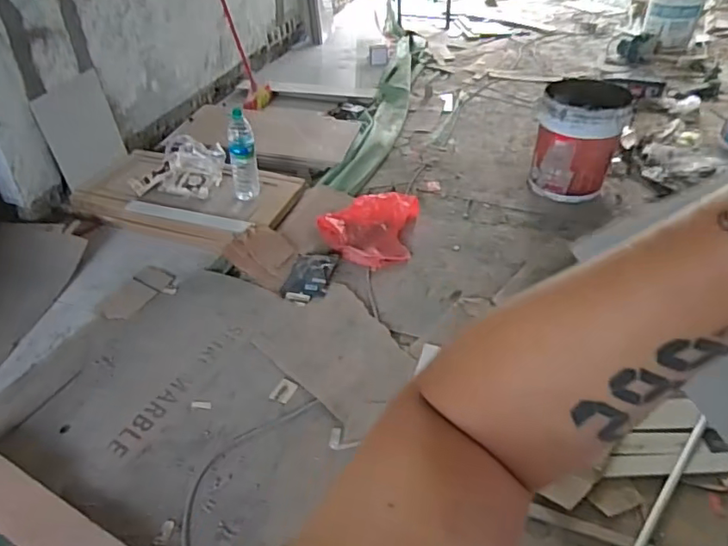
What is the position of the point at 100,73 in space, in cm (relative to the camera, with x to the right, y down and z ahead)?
(-95.8, -72.3, 188.0)

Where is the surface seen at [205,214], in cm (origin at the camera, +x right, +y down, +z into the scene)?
(-57.1, -20.8, 188.9)

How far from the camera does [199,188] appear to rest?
1.910 metres

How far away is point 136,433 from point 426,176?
1489 mm

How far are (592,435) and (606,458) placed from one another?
3.709 feet

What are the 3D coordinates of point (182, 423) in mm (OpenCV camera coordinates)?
(-444, 367, 1273)

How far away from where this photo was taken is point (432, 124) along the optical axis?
2565 millimetres

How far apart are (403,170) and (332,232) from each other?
0.534m

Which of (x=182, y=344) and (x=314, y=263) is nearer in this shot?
(x=182, y=344)

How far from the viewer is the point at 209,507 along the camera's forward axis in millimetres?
1127

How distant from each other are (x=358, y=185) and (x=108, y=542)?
1496 mm

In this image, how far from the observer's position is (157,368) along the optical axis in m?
1.422

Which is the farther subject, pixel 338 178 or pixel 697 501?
pixel 338 178

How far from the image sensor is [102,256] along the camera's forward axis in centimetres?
174.7

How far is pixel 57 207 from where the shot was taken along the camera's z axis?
1.819 metres

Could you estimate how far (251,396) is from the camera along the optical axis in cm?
133.6

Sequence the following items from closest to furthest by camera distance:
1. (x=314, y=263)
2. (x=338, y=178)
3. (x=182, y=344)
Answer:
(x=182, y=344), (x=314, y=263), (x=338, y=178)

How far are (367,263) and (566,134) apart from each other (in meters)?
0.818

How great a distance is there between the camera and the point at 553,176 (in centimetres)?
207.7

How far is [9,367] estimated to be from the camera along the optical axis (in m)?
1.354

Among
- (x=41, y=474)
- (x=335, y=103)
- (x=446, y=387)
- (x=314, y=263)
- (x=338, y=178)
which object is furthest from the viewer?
(x=335, y=103)

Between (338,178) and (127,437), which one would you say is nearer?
(127,437)

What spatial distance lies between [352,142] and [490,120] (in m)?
0.782
